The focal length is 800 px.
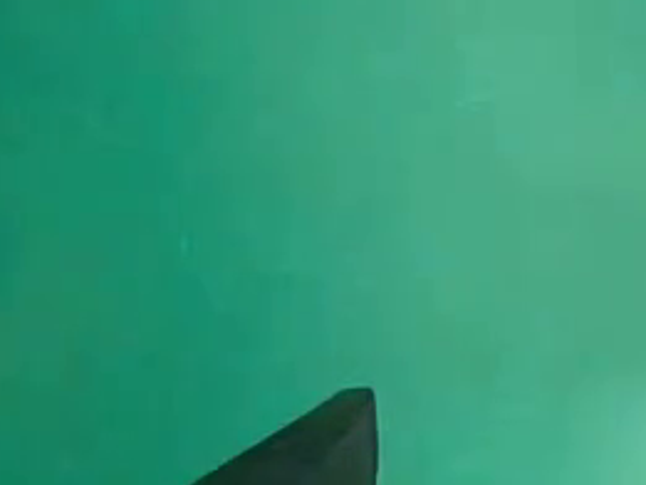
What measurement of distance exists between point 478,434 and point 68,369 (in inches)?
7.25

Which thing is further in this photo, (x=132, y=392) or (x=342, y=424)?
(x=132, y=392)

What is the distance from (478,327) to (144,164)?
0.165m

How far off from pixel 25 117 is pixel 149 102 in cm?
6.6

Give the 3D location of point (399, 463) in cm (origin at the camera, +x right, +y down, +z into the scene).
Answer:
(2.9, 8.2, 29.6)

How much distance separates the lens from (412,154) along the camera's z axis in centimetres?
31.1

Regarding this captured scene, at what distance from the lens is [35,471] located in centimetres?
37.2

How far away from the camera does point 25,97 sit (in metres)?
0.405

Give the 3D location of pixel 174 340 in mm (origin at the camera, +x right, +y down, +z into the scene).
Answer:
(-58, 40, 349)

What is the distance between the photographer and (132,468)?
0.350m

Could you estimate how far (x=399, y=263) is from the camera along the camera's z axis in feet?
1.008

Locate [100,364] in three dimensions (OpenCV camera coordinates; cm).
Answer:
(-9.0, 5.2, 36.5)

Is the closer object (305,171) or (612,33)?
(612,33)

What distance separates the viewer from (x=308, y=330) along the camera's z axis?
32.1cm

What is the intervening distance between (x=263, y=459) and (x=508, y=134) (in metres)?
0.232

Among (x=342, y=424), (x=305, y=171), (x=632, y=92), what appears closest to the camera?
(x=342, y=424)

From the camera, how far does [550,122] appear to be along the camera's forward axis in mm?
287

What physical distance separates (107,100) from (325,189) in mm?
116

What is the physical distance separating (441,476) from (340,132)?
5.47 inches

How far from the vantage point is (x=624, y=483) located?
0.841 feet

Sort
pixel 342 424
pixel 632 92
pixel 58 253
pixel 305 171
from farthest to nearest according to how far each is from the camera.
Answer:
pixel 58 253 > pixel 305 171 > pixel 632 92 > pixel 342 424

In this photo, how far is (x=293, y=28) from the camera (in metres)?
0.344

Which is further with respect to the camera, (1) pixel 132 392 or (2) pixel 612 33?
(1) pixel 132 392
